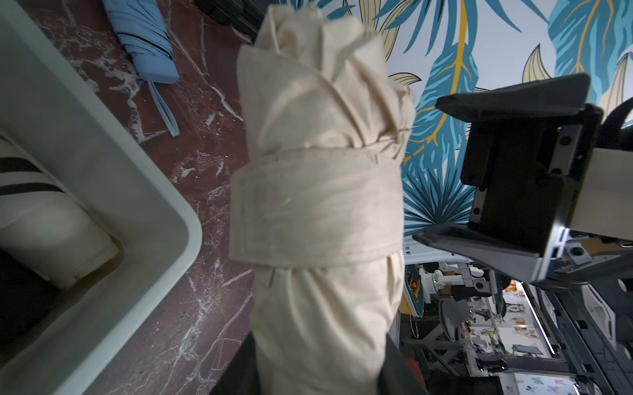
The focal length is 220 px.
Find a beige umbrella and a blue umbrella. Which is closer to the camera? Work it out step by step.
Beige umbrella: pixel (317, 220), depth: about 5.9 cm
Blue umbrella: pixel (135, 17), depth: about 29.7 cm
Depths: 5.9 < 29.7
Closer: beige umbrella
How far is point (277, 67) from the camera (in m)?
0.060
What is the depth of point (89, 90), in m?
0.145
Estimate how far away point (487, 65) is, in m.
0.533
